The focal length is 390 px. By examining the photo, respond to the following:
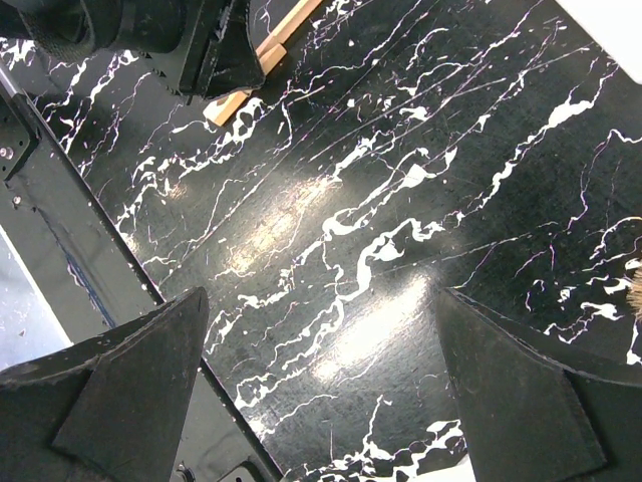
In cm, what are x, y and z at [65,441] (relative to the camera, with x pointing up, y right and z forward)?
(-3.4, -4.5, 6.8)

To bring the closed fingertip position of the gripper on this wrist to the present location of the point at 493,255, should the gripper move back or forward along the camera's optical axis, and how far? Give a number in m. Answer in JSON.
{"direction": "forward", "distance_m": 0.134}

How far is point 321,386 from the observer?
0.330 metres

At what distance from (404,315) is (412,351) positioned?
0.028m

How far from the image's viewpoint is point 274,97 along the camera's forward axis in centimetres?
34.2

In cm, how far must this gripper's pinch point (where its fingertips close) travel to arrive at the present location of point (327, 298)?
18.0

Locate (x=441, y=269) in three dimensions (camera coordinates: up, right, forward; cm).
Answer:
(-1.8, 8.8, 29.6)

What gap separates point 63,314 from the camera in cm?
42.9

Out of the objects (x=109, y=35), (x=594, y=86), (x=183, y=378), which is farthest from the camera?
(x=594, y=86)

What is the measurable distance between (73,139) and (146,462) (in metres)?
0.435

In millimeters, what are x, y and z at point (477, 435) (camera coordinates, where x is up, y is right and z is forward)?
(-53, 42, 108)

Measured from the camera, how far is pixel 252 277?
35.1cm

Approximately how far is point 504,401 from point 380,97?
10.49 inches

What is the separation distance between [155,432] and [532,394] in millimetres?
92

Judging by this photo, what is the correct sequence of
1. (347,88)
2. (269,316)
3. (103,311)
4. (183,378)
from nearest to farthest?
(183,378) < (347,88) < (269,316) < (103,311)

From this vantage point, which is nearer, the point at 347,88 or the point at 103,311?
the point at 347,88

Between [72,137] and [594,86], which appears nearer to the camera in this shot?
[594,86]

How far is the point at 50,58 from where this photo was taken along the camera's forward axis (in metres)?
0.435

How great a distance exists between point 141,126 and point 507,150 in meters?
0.338

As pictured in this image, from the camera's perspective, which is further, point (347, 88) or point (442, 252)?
point (347, 88)

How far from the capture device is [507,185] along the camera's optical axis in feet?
0.919

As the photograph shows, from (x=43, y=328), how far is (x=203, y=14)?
399 millimetres

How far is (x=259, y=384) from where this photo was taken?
351mm

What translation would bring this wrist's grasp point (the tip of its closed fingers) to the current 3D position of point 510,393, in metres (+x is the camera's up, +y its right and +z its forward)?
(-0.014, 0.044, -0.061)

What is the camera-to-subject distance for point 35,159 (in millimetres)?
444

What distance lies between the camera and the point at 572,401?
0.218ft

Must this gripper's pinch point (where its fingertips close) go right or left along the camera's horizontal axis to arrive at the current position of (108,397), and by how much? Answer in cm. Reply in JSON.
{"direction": "left", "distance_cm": 4.3}
